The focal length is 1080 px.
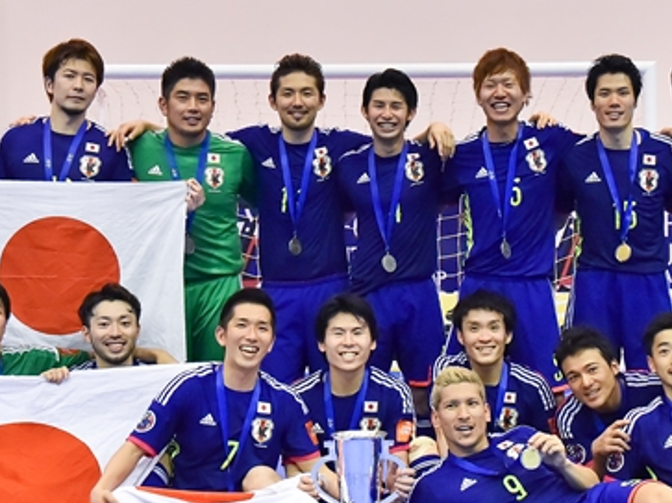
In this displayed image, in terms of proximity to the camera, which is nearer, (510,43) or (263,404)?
(263,404)

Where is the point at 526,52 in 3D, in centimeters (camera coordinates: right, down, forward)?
(222, -231, 1255)

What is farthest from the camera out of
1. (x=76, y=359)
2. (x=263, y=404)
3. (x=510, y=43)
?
(x=510, y=43)

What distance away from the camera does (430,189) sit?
552cm

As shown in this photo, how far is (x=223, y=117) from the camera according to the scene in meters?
12.3

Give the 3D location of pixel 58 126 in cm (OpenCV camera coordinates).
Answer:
(-143, -64, 571)

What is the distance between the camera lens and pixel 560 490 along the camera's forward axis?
14.1ft

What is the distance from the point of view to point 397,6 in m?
12.7

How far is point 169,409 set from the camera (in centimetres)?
446

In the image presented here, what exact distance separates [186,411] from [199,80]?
188 cm

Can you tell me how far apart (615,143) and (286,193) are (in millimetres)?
1671

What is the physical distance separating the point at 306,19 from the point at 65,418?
28.5ft

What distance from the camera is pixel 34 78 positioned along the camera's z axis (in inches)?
503

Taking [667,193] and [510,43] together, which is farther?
[510,43]

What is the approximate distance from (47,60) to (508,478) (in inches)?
123

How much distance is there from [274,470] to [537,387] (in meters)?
1.25

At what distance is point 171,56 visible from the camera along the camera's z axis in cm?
1274

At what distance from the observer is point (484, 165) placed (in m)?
5.43

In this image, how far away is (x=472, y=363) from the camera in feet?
15.8

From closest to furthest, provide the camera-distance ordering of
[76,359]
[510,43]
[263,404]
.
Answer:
[263,404], [76,359], [510,43]

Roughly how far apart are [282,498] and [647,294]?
2.12 m

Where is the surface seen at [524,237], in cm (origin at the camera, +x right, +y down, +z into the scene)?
(94, -7, 536)

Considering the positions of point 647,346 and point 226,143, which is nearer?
point 647,346
